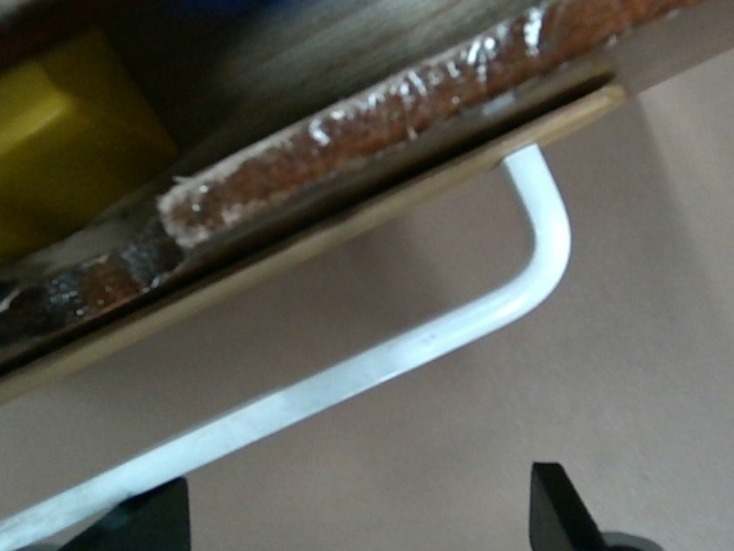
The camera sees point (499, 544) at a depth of 26.6 centimeters.
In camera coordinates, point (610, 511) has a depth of 26.0 centimeters.
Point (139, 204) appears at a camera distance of 16.4 centimeters.
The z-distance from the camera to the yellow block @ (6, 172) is 11.3 centimeters.
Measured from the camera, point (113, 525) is 12.1 centimeters away.
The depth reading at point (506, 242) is 26.8 centimeters.
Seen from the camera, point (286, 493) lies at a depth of 27.7 centimeters.
